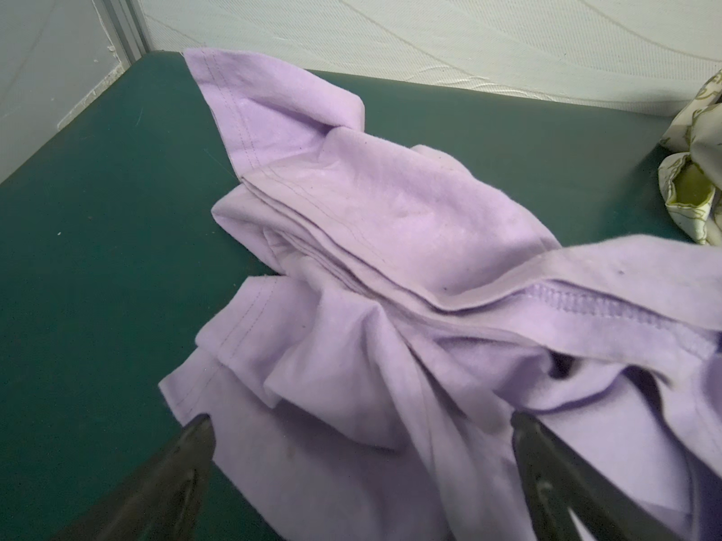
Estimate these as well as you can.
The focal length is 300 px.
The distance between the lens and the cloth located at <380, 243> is 6.2 inches.
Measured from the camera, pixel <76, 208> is 8.2 inches away.
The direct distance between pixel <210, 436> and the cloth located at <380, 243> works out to 4.1 inches.
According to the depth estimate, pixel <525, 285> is 4.4 inches from the camera.
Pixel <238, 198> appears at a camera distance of 7.6 inches.
